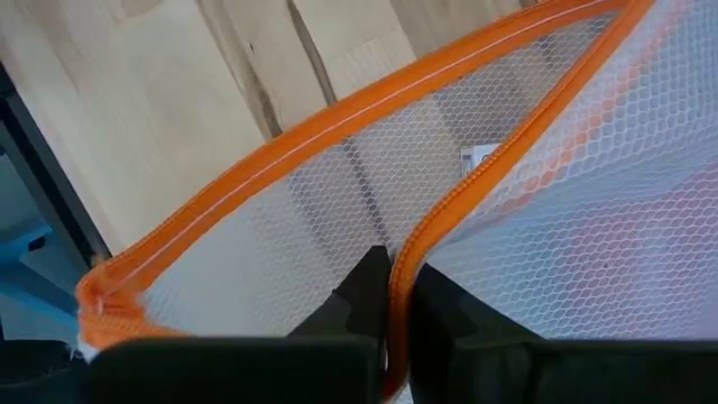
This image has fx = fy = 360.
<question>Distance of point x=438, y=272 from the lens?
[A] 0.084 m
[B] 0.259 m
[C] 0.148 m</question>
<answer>A</answer>
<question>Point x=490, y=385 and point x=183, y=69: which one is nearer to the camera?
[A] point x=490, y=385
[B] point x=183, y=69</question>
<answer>A</answer>
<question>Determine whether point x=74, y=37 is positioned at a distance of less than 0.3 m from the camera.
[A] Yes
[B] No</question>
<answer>A</answer>
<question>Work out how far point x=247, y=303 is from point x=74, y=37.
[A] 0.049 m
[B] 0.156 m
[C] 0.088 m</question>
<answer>B</answer>
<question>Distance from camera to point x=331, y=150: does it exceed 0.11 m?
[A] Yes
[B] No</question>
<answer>A</answer>
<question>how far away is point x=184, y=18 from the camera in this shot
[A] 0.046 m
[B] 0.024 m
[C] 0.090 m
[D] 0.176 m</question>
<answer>D</answer>
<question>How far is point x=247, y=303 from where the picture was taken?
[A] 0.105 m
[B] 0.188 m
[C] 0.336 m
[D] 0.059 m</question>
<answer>B</answer>
